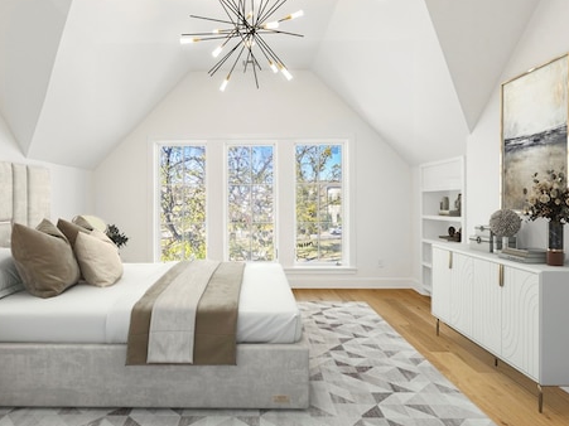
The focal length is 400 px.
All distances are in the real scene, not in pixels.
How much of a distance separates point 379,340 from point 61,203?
3.55 meters

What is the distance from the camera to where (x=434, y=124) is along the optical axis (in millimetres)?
4182

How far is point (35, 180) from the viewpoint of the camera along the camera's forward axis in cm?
361

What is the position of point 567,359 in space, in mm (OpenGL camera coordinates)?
(1521, -794, -2381)

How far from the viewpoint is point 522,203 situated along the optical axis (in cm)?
310

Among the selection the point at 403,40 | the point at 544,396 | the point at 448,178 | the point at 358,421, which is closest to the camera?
the point at 358,421

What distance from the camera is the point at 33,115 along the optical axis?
3167 mm

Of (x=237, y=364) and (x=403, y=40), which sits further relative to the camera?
(x=403, y=40)

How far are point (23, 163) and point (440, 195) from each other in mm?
4689

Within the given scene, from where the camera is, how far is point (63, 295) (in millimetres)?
2487

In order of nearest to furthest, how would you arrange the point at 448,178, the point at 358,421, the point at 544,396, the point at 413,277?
1. the point at 358,421
2. the point at 544,396
3. the point at 448,178
4. the point at 413,277

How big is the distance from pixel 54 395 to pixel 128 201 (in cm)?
342

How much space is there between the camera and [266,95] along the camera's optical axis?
5.35 metres

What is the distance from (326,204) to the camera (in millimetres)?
5643

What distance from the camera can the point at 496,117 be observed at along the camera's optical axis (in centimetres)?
343

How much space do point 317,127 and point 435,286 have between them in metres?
2.62

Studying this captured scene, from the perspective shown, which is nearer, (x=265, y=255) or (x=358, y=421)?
(x=358, y=421)

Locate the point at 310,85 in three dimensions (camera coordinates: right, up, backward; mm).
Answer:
(339, 1709, -5393)

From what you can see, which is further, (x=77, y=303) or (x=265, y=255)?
(x=265, y=255)

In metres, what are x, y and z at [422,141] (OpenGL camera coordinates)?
(1.53, 0.81, -4.68)

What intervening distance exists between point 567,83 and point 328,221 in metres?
3.36

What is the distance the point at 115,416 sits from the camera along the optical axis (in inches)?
85.0

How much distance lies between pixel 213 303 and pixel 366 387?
3.64ft
